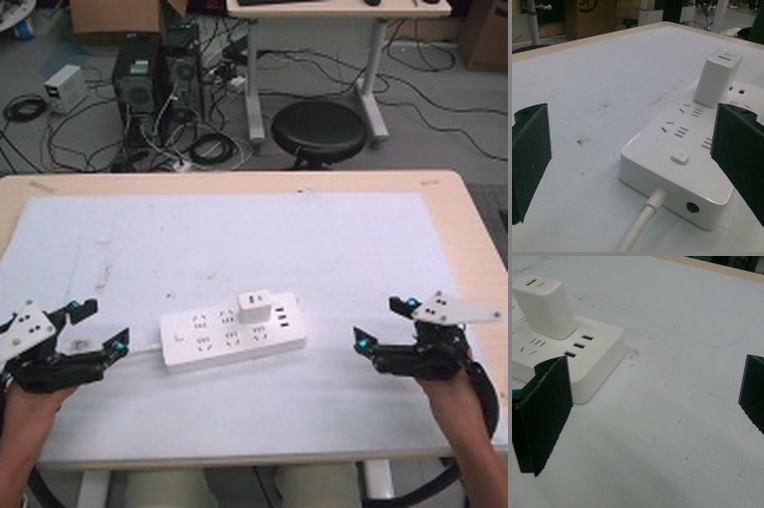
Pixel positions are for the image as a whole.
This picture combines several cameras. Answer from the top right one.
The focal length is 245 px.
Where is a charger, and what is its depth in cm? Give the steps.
Pixel: (717, 78)
Edges: (705, 105), (727, 51)
Size in pixels = sqrt((727 - 705)^2 + (105 - 51)^2) = 58 px
Actual size: about 6.2 cm
Distance = focal length * actual size / size in pixels = 245 * 6.2 / 58 = 26.2 cm
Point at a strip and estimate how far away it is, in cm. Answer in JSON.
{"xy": [685, 151], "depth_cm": 20.3}
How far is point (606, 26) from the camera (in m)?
2.75
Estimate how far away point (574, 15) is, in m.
2.52
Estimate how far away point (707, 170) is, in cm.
18.7
